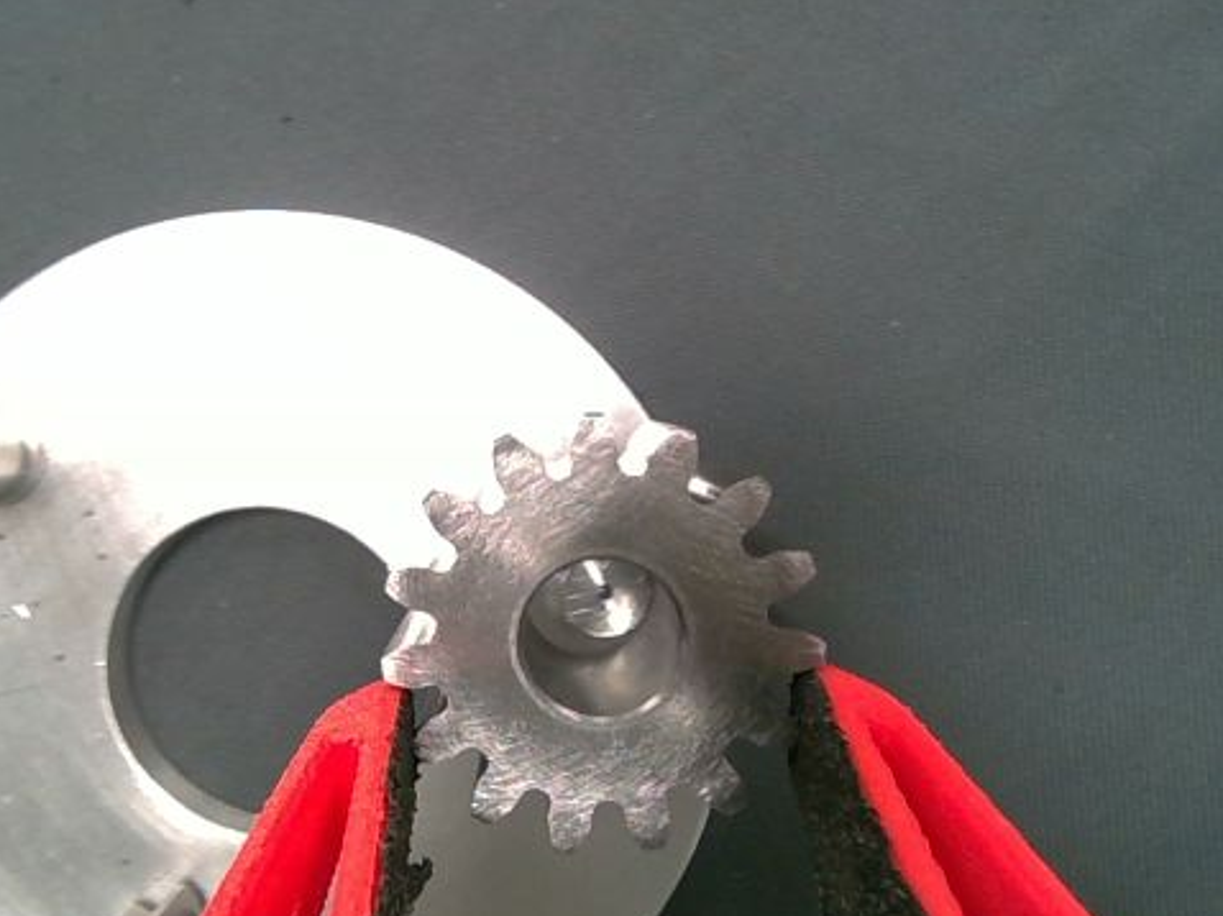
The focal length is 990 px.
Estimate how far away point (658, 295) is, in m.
0.15
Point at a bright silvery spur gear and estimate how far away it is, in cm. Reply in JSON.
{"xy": [566, 704], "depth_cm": 8.9}
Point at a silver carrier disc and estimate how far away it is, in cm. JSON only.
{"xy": [213, 364], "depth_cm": 14.4}
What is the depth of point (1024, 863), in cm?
6.8
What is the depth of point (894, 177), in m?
0.14
